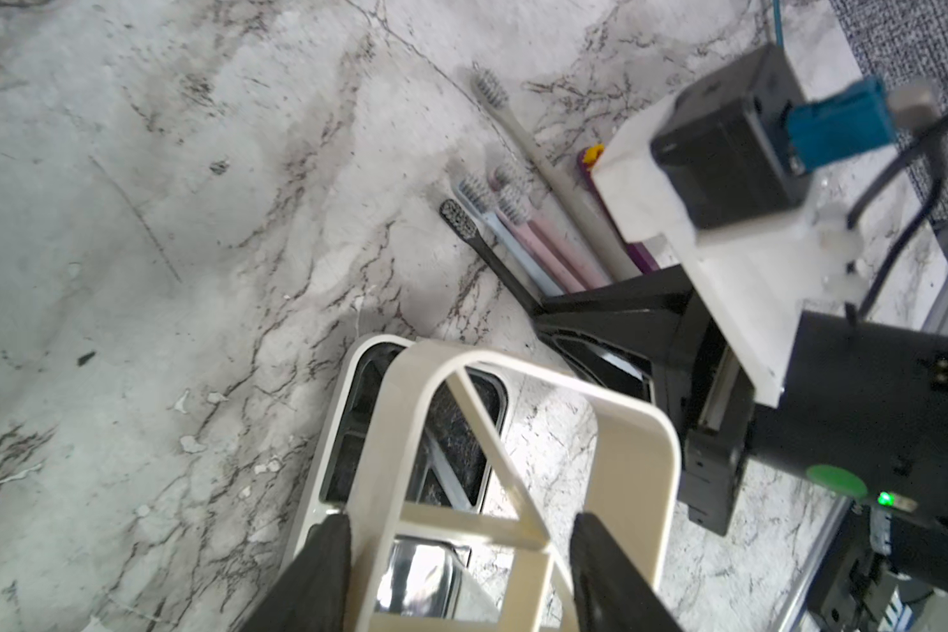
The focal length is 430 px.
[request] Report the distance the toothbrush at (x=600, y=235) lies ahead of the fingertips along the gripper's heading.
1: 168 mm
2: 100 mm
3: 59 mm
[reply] 1
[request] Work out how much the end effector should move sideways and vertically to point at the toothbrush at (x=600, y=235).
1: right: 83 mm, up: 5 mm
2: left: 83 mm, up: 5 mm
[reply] 1
